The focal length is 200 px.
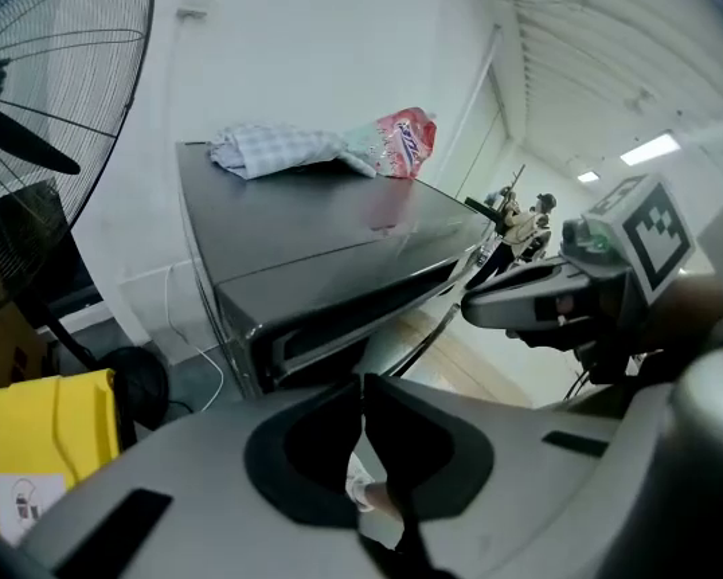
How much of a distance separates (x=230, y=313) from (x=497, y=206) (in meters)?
2.614

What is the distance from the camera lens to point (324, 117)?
2.114ft

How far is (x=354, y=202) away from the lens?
21.3 cm

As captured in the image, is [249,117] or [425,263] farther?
[249,117]

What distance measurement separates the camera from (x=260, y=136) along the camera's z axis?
0.188m

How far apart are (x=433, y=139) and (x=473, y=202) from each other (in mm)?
1735

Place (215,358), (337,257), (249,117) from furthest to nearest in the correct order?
1. (215,358)
2. (249,117)
3. (337,257)

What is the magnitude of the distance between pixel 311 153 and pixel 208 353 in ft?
3.121

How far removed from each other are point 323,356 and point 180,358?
973 mm

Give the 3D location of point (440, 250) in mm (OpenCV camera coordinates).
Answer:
(73, -36, 178)

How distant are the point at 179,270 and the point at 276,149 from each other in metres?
0.552

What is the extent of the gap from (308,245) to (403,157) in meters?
0.438

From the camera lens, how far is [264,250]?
0.108m

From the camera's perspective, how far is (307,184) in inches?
8.70

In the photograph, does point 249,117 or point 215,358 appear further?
point 215,358

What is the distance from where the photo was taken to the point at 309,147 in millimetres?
221

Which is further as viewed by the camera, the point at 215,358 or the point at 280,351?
the point at 215,358

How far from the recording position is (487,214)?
1.792m

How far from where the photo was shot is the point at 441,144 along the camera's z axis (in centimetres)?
141.5

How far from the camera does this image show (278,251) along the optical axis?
0.371ft

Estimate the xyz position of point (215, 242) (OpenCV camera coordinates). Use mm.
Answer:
(-84, -26, 99)

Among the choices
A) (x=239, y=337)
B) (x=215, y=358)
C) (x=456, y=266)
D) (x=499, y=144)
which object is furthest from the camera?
(x=499, y=144)

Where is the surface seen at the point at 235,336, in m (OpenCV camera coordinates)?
(-0.066, 0.026, 0.096)
